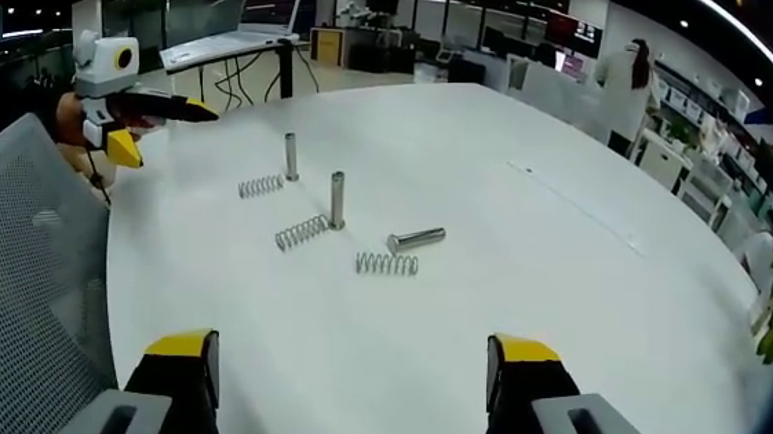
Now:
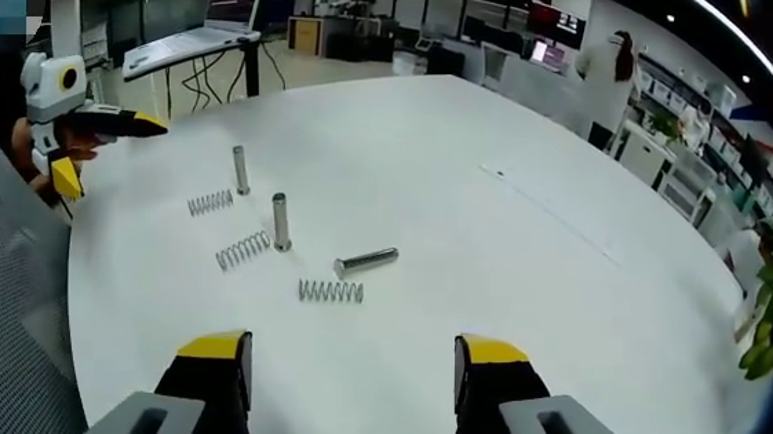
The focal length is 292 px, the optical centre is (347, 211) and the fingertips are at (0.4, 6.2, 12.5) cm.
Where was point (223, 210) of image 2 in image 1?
[273, 194]
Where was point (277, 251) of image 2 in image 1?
[331, 230]
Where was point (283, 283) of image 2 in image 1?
[339, 258]
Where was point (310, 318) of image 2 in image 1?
[365, 291]
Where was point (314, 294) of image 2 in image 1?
[371, 266]
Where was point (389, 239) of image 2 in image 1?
[433, 221]
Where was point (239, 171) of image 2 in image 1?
[289, 158]
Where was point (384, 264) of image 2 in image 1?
[433, 242]
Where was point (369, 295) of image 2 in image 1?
[422, 269]
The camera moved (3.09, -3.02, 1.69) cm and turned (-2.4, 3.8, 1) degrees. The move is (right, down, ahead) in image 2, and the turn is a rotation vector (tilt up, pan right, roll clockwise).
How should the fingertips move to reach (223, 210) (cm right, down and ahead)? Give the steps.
In image 1: (273, 194)
Lens distortion: too large to triangulate
Depth ≈ 30.1 cm
Right of the camera ≈ -13.6 cm
Down from the camera ≈ -0.2 cm
From the fingertips = (right, down, depth) − fingertips = (-13.6, -0.2, 30.1) − (0.4, 6.2, 12.5) = (-14.0, -6.4, 17.6) cm
Between the fingers? no
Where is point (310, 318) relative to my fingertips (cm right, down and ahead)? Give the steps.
In image 1: (365, 291)
Lens distortion: too large to triangulate
Depth ≈ 21.4 cm
Right of the camera ≈ -2.9 cm
Down from the camera ≈ 8.3 cm
From the fingertips = (right, down, depth) − fingertips = (-2.9, 8.3, 21.4) − (0.4, 6.2, 12.5) = (-3.3, 2.1, 8.9) cm
Between the fingers? no
